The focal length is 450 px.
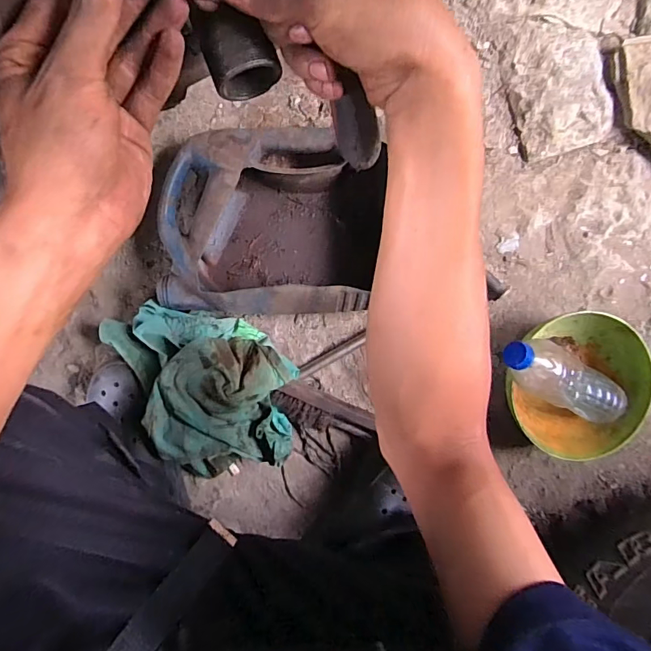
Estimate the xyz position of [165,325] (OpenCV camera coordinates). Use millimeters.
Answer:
(-203, -1, 571)

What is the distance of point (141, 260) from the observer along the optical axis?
25.27 inches

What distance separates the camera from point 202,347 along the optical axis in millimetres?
543

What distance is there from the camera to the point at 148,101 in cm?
24.5

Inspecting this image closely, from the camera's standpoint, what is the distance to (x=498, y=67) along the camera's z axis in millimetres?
622

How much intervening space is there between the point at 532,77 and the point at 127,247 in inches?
24.26

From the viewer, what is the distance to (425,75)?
0.222 meters

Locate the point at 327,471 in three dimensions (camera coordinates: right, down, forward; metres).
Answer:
(0.003, 0.211, 0.661)

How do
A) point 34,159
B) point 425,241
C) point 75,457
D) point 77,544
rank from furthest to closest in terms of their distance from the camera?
point 75,457 → point 77,544 → point 425,241 → point 34,159

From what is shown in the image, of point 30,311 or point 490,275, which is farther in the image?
point 490,275

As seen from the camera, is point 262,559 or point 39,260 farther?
point 262,559

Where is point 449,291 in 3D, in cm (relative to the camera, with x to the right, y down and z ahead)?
(7.7, -2.1, 27.8)

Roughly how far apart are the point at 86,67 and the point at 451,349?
24.7 centimetres

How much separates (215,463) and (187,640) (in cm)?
25.4

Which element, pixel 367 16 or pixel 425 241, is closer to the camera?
pixel 367 16

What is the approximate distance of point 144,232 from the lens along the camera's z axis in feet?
2.105

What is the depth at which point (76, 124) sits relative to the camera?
0.648 feet

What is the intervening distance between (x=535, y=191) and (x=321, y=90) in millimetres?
500

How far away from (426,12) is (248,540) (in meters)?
0.436

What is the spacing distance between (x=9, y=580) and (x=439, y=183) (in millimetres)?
383

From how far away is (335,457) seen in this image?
0.658 meters

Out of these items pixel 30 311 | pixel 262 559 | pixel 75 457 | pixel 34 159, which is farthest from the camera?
pixel 262 559

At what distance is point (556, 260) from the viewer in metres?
0.655
